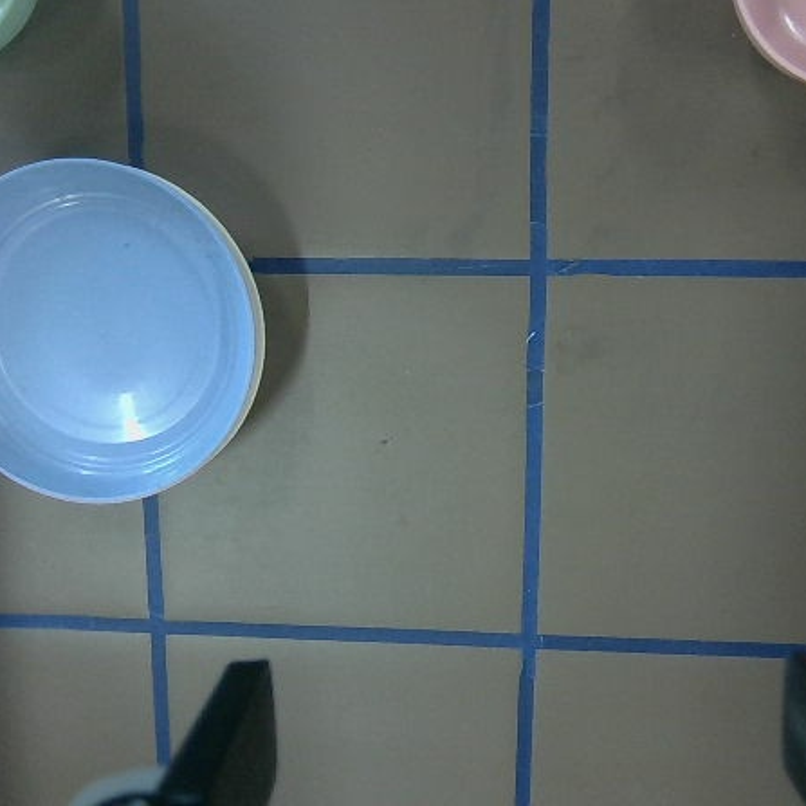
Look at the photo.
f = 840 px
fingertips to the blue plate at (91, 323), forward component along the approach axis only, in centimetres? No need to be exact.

Roughly 37 centimetres ahead of the tips.

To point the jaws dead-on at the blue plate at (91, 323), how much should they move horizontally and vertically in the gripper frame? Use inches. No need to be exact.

You'd move 10 inches left and 2 inches up.

